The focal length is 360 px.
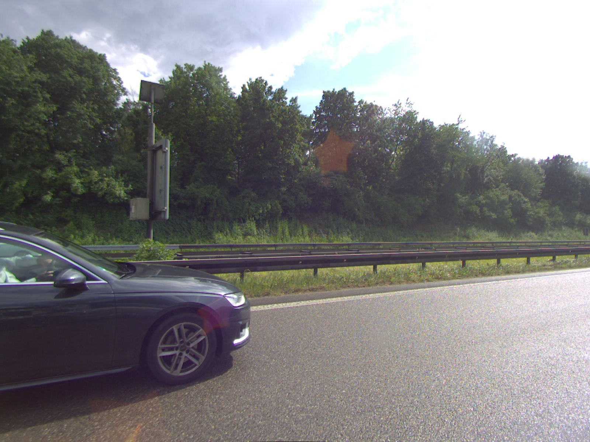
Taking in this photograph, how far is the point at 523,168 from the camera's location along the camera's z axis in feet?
230

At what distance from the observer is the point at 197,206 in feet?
109

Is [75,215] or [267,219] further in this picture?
[267,219]

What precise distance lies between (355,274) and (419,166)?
44979mm

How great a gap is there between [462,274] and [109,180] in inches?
1103

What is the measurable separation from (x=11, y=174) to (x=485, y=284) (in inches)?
1317

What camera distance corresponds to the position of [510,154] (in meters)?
70.7

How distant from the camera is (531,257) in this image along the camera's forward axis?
1490cm

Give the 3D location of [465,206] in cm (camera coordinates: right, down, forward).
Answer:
(2578, -208, 5504)

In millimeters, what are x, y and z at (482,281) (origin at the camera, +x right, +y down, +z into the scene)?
(4893, 1532, 9508)

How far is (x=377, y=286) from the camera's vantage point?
9.21m

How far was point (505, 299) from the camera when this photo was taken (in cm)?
726

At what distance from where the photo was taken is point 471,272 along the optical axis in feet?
36.3

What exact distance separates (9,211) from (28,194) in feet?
7.43

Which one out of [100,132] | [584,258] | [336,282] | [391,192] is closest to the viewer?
[336,282]

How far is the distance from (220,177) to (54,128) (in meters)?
15.3

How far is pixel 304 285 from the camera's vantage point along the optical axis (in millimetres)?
8021

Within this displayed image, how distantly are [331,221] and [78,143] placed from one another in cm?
2607

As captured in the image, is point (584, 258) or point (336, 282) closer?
point (336, 282)

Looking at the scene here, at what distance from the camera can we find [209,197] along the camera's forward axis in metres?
34.2

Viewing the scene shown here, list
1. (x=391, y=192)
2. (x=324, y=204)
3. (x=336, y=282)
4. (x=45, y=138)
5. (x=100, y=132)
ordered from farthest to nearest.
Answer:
(x=391, y=192) → (x=324, y=204) → (x=100, y=132) → (x=45, y=138) → (x=336, y=282)

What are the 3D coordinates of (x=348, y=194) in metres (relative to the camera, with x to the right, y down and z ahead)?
(6.69, -3.18, 45.42)

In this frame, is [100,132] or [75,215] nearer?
[75,215]
